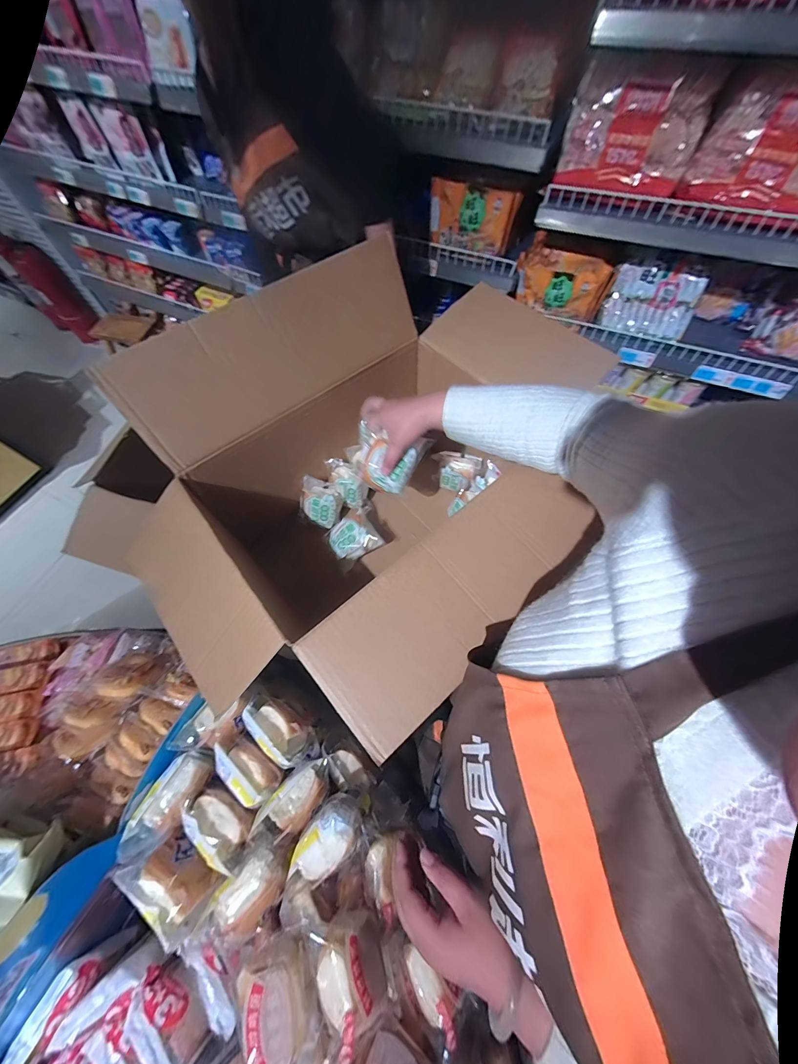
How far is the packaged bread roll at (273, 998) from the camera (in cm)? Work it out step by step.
Opposite edges: (275, 933), (275, 1063)
True size ≈ 14.2 cm
Size in the image = 1063 - 933 = 130 px
Focal length ≈ 350 px
Distance from the camera = focal length * true size / size in the image = 350 * 14.2 / 130 = 38.2 cm
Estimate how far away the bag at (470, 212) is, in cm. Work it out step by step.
Opposite edges: (430, 188), (520, 205)
True size ≈ 27.1 cm
Size in the image = sqrt((520 - 430)^2 + (205 - 188)^2) = 92 px
Distance from the camera = focal length * true size / size in the image = 350 * 27.1 / 92 = 103.1 cm
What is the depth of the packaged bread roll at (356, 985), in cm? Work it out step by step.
Opposite edges: (338, 914), (359, 1063)
True size ≈ 17.2 cm
Size in the image = sqrt((359 - 338)^2 + (1063 - 914)^2) = 150 px
Distance from the camera = focal length * true size / size in the image = 350 * 17.2 / 150 = 40.1 cm
